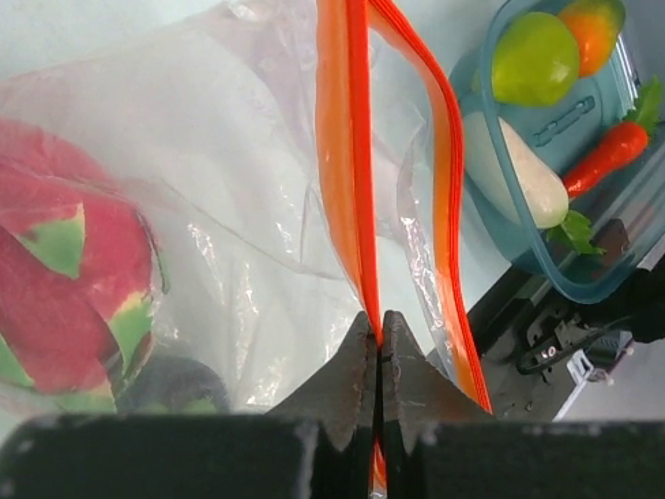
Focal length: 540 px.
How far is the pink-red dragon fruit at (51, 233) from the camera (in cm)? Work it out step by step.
True size: about 12.8 cm
Opposite edges: (51, 135), (51, 396)
Size in the image = 396 - 135 = 261 px
Depth = focal length * true size / size in the image = 540 * 12.8 / 261 = 26.5 cm
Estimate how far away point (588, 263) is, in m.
0.48
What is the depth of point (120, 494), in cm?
3.3
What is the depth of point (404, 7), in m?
0.41
